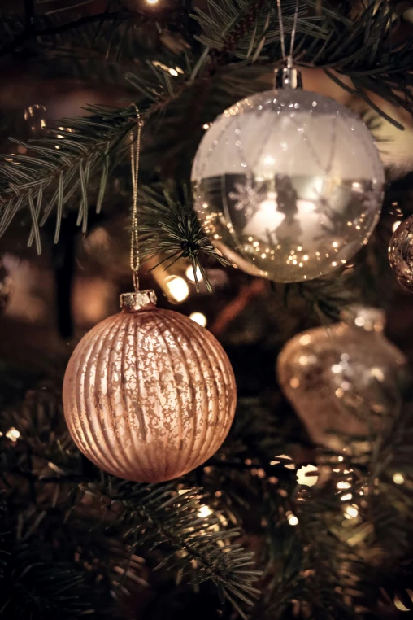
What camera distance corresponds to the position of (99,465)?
0.42 m

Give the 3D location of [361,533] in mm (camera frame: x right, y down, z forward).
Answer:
(135, 195, 535)

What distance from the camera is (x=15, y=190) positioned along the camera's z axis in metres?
0.37

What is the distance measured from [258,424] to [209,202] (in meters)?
0.30

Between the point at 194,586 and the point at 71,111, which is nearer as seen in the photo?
the point at 194,586

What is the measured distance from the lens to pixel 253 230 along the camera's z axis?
0.26 m

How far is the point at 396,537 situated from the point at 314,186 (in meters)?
0.36

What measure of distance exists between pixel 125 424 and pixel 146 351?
47 mm

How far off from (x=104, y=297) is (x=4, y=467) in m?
0.18

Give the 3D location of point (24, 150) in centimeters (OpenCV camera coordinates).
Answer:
(-18, -16, 60)

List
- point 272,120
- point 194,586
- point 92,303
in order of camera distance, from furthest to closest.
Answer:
point 92,303 > point 194,586 > point 272,120

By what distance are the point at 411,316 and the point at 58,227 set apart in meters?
0.40

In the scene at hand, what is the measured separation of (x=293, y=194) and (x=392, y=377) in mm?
382

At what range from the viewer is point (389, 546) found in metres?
0.54

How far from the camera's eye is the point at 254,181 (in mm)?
260

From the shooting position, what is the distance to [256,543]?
22.1 inches

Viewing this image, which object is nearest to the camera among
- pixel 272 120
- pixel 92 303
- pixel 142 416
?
pixel 272 120

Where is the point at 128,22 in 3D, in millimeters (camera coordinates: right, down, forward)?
(-60, -221, 470)

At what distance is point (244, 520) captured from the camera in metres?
0.57

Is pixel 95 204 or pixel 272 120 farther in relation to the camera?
pixel 95 204

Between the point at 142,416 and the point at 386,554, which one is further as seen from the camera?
the point at 386,554

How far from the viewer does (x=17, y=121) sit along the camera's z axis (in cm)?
59

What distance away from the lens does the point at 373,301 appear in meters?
0.58
